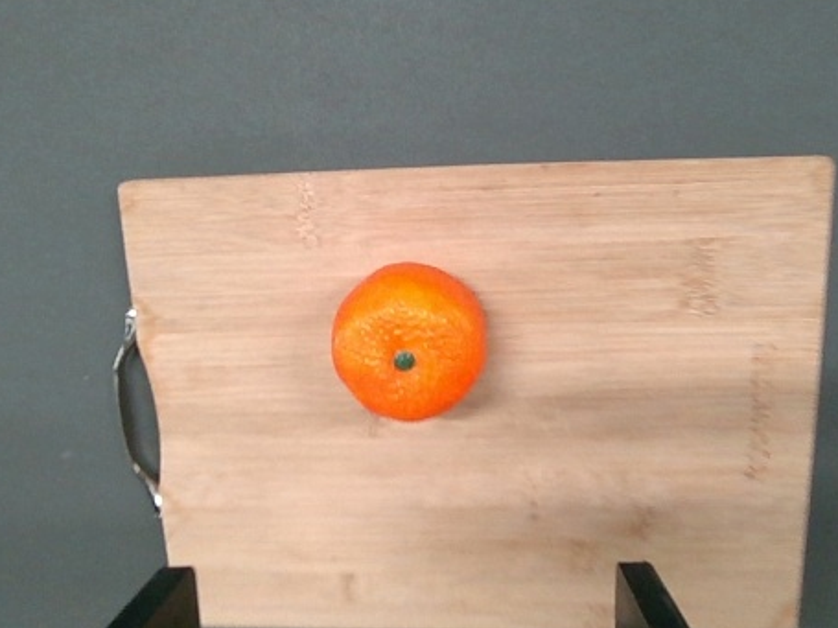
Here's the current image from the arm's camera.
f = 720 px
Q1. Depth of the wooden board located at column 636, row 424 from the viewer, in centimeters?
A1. 34.6 cm

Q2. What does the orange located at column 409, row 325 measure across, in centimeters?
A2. 6.3 cm

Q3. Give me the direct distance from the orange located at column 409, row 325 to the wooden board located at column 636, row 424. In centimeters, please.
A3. 13.0 cm

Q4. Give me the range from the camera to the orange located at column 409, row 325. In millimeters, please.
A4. 288 mm

